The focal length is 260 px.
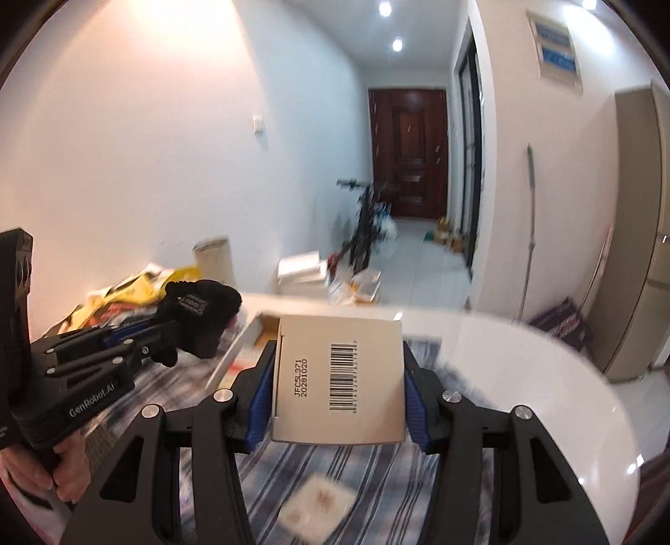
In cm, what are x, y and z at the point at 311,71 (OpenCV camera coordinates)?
(-18.1, -168.3, 157.1)

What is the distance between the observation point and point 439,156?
3.373 m

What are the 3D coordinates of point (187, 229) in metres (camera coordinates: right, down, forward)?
(-0.583, -0.203, 0.895)

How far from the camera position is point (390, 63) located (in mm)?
2555

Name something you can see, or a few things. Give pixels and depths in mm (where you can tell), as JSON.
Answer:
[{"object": "white round table", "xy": [545, 377], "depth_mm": 310}, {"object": "beige cardboard box", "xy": [339, 377], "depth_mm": 90}, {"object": "small square packet", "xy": [318, 503]}]

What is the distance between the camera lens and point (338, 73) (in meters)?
2.086

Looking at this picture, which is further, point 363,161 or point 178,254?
point 363,161

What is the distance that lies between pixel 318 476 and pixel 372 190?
214.3 cm

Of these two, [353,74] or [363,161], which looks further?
[363,161]

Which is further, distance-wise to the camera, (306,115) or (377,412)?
(306,115)

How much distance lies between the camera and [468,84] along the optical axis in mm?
1755

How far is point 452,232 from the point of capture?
9.696 ft

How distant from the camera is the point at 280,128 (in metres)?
1.386

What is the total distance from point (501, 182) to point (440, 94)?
2.969m

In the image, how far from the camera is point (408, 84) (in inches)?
116.37

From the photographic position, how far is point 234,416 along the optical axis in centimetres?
6.8

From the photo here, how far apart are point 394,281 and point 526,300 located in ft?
3.890

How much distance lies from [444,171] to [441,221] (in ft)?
3.205
